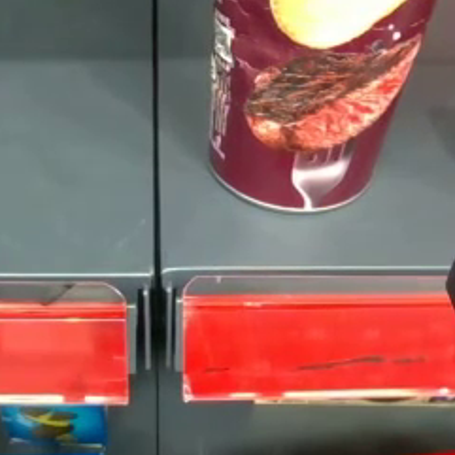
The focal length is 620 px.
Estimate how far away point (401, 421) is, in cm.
62.1
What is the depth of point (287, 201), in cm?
22.9
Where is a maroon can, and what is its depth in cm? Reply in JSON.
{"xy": [323, 6], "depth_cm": 17.4}
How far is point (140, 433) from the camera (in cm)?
61.5
